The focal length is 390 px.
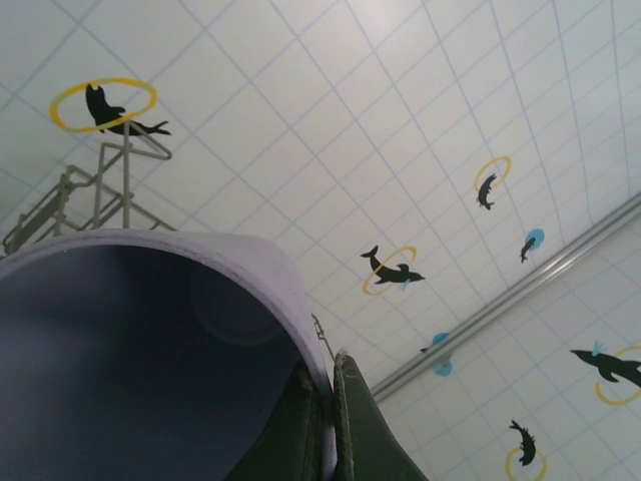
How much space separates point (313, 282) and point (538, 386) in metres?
0.552

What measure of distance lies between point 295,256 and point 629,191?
0.785 metres

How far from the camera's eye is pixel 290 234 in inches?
24.30

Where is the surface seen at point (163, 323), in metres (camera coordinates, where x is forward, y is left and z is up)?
(0.164, 0.065, -0.034)

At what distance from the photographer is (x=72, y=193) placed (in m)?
0.458

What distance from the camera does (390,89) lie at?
0.525 meters

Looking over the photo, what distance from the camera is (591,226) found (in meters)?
0.903

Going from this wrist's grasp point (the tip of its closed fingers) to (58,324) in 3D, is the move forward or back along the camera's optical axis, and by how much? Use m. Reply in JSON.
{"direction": "forward", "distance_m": 0.018}

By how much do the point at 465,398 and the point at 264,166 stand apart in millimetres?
723

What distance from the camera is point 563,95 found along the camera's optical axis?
0.636 meters

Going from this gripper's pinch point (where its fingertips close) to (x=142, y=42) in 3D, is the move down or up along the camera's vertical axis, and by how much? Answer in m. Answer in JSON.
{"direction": "up", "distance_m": 0.236}

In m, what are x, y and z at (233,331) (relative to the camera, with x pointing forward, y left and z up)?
(0.193, 0.042, -0.044)

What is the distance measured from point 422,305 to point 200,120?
0.610 metres

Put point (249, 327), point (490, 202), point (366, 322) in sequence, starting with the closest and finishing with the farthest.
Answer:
point (249, 327)
point (490, 202)
point (366, 322)

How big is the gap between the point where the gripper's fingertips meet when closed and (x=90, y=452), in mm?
76

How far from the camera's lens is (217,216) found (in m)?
0.552

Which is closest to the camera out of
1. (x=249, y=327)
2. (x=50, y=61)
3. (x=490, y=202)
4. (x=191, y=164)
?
(x=249, y=327)

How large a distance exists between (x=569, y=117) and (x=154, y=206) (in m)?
0.687

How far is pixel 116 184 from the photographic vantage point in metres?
0.475

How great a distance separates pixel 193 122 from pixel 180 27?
3.99 inches

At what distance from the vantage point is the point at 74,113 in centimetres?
41.2

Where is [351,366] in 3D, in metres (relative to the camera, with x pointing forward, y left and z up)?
(0.086, -0.007, -0.027)

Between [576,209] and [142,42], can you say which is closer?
[142,42]

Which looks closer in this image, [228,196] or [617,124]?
[228,196]

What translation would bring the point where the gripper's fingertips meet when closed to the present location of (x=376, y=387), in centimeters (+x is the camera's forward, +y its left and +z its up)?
(91.3, -14.5, -34.0)

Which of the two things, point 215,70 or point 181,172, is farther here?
point 181,172

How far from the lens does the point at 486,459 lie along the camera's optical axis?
32.31 inches
